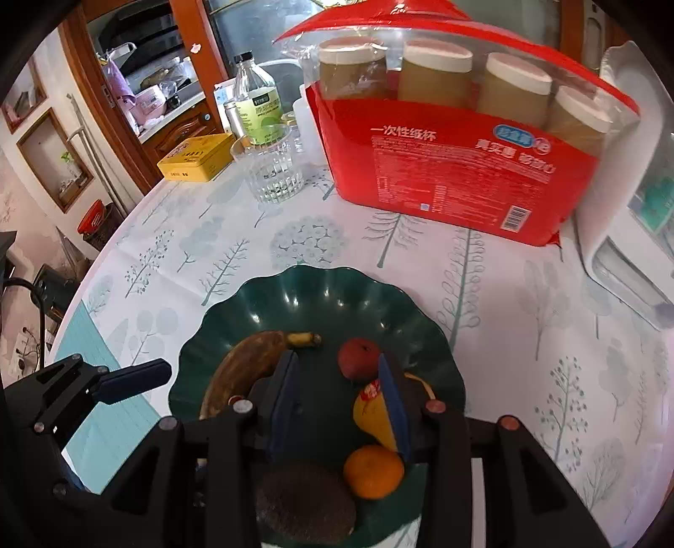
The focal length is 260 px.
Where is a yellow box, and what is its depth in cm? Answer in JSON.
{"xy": [197, 158], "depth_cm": 36.5}
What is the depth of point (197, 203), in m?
0.367
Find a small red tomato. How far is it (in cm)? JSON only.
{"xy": [359, 354], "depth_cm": 18.0}
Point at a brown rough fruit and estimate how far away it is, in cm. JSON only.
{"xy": [303, 501], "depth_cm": 10.9}
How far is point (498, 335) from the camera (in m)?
0.199
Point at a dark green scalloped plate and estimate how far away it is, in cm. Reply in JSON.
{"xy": [338, 303], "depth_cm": 22.2}
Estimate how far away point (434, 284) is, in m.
0.235
